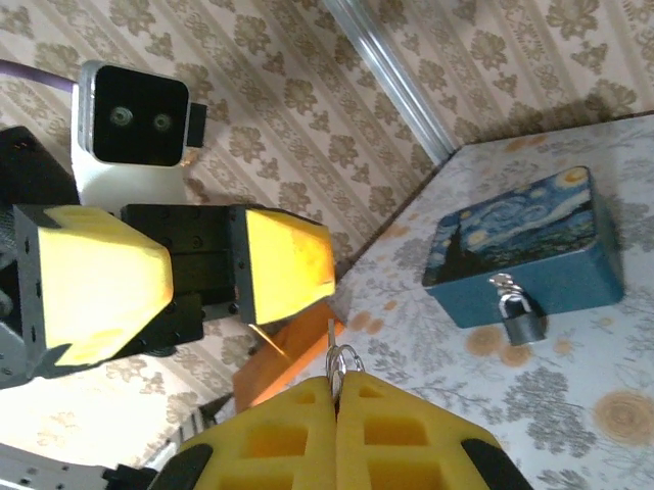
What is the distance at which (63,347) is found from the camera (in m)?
0.112

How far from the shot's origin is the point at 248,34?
718mm

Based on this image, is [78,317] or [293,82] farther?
[293,82]

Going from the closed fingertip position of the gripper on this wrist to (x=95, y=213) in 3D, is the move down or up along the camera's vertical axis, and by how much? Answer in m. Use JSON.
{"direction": "up", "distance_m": 0.047}

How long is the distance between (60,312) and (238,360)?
0.699m

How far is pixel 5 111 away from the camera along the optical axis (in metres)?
0.591

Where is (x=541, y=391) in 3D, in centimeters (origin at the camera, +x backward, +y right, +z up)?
(-34.1, 18.2, -12.7)

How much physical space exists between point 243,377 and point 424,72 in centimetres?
66.3

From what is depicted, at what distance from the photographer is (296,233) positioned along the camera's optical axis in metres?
0.174

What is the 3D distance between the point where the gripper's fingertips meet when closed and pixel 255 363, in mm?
623

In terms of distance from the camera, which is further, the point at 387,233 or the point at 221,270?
the point at 387,233

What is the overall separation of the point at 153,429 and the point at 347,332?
41.8 cm

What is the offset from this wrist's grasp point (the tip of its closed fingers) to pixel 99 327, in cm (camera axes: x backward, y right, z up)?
(-1.6, -6.5, 1.3)

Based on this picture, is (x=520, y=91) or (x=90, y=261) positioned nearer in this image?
(x=90, y=261)

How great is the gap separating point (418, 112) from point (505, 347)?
0.591m

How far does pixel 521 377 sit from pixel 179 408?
61.3 centimetres

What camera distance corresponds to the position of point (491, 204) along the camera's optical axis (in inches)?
18.14

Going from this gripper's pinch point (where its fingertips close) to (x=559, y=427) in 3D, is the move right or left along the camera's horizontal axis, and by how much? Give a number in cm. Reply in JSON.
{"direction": "right", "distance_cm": 17.9}

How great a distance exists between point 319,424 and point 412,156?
2.828 ft

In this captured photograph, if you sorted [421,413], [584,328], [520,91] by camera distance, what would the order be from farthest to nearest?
[520,91] > [584,328] > [421,413]

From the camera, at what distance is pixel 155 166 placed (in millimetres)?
191

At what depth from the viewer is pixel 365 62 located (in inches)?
31.98

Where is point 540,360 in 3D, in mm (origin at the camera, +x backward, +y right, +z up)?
(-363, 193, -107)

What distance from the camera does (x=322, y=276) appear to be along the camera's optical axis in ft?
0.536

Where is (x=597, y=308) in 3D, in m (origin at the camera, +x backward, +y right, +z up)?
(-0.363, 0.246, -0.059)

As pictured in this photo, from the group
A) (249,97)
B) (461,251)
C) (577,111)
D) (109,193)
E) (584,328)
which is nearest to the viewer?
(109,193)

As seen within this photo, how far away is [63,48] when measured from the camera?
611mm
